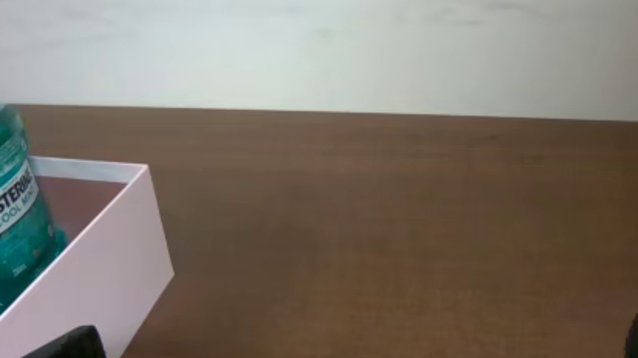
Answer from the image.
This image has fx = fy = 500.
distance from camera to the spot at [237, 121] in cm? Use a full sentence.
In this image, the depth of the spot at [237, 121] is roughly 61.4cm.
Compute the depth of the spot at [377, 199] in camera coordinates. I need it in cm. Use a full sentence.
The spot at [377, 199] appears at a camera distance of 45.4cm.
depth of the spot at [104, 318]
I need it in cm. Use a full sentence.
Seen from the camera, the spot at [104, 318] lies at a depth of 29.0cm.
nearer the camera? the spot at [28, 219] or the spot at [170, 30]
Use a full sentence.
Of the spot at [28, 219] and the spot at [170, 30], nearest the camera position is the spot at [28, 219].
